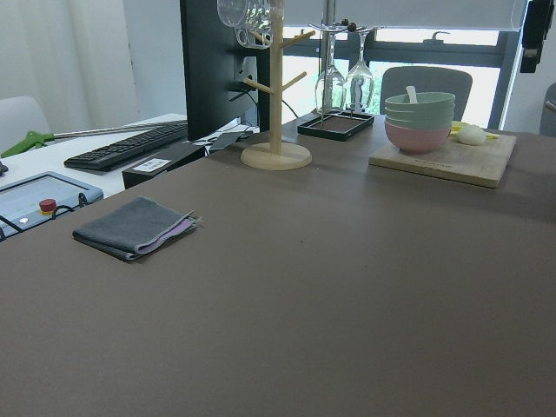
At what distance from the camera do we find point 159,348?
14.46 inches

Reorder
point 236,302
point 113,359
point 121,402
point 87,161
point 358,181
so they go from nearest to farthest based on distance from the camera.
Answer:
point 121,402 → point 113,359 → point 236,302 → point 358,181 → point 87,161

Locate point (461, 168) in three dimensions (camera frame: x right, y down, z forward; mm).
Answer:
(337, -77, 743)

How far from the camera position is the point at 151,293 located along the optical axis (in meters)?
0.44

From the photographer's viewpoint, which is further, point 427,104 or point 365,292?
point 427,104

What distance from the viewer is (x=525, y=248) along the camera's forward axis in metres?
0.52

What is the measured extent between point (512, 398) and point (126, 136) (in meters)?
1.27

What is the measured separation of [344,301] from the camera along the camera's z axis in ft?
1.40

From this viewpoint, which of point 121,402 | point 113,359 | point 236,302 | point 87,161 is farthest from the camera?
point 87,161

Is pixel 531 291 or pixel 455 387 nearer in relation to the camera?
pixel 455 387

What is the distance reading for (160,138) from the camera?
1215 mm

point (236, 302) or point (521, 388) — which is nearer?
point (521, 388)

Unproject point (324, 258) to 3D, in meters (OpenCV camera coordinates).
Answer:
(0.057, 0.059, 0.502)

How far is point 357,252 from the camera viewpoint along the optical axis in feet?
1.69

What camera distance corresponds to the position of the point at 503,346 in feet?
1.21

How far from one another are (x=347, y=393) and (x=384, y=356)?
0.180 feet

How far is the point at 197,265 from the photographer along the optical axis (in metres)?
0.49

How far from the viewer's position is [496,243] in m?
0.53

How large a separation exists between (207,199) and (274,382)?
0.38 meters

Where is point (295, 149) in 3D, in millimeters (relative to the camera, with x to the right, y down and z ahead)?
(37, -129, 855)

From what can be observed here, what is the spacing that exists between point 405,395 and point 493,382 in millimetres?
77

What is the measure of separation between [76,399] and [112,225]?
0.27m

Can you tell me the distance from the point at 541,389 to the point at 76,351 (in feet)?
1.31
